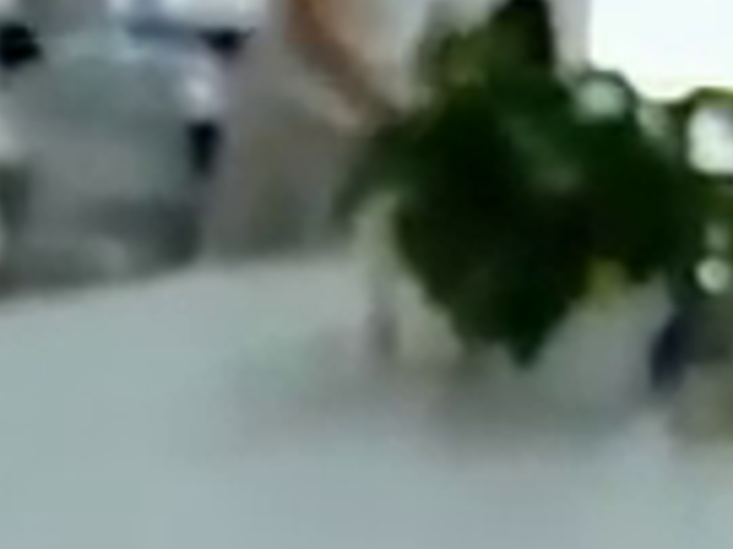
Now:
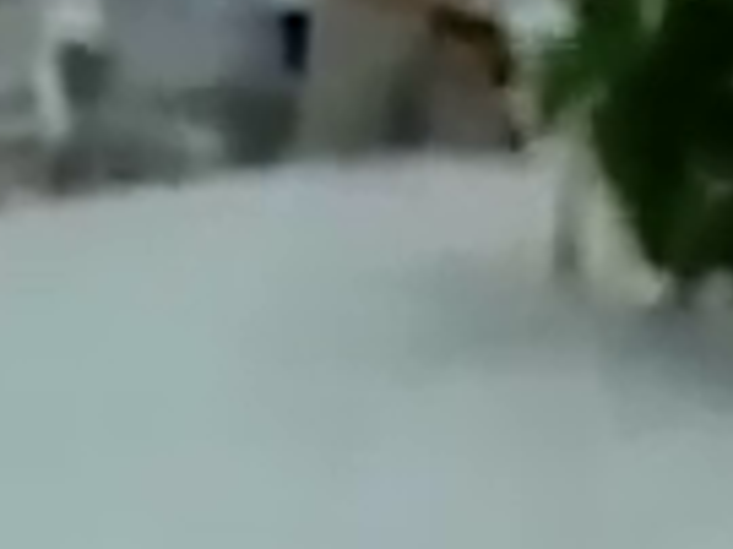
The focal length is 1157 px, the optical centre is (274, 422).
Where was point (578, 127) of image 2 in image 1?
[376, 226]
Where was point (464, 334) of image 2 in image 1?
[292, 402]
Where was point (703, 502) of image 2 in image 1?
[451, 513]
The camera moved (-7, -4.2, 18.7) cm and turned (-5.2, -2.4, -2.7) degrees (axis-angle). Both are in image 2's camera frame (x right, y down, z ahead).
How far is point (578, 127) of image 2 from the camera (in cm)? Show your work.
In image 1: (376, 226)
Lens distortion: too large to triangulate
Estimated depth ≈ 76.2 cm
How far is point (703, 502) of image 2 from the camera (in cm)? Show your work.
In image 1: (451, 513)
Lens distortion: too large to triangulate
Estimated depth ≈ 54.4 cm
